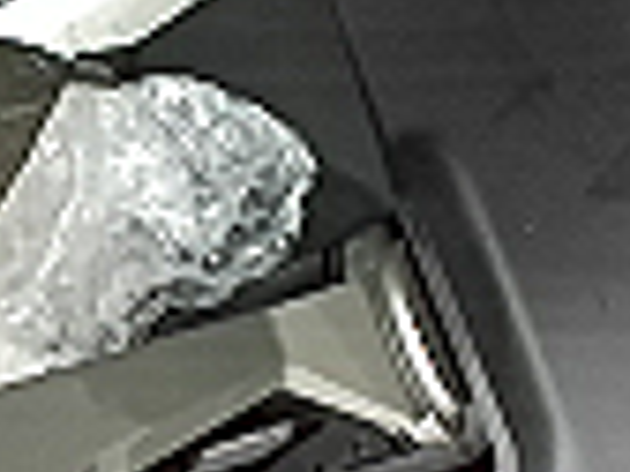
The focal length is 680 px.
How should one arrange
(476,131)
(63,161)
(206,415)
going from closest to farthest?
(206,415) → (63,161) → (476,131)

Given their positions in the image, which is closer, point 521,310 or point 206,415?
point 206,415

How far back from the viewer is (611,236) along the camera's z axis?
1.194ft

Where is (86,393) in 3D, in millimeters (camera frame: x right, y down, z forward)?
(-55, 38, 161)

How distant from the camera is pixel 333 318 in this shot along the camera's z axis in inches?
11.30

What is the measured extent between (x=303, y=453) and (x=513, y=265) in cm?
18.2

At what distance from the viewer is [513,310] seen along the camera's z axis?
0.373 meters

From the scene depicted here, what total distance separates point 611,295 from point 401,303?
117 mm

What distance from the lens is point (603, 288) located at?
36.0cm

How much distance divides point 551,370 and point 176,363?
24.0 centimetres

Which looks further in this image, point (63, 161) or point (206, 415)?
point (63, 161)

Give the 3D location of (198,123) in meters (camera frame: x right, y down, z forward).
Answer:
(-0.061, -0.059, 0.357)

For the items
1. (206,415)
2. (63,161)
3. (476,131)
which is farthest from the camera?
(476,131)

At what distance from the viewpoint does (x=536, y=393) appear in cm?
36.2

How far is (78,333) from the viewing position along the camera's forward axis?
10.95 inches

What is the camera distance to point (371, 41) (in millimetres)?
433

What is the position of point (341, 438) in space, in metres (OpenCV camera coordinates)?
(0.011, 0.084, 0.275)

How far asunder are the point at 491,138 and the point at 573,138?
4.5 cm

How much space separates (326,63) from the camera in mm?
446

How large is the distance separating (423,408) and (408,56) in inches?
8.57

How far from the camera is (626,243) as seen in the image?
361 mm

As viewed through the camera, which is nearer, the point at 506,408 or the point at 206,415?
the point at 206,415

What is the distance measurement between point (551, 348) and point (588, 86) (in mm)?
147
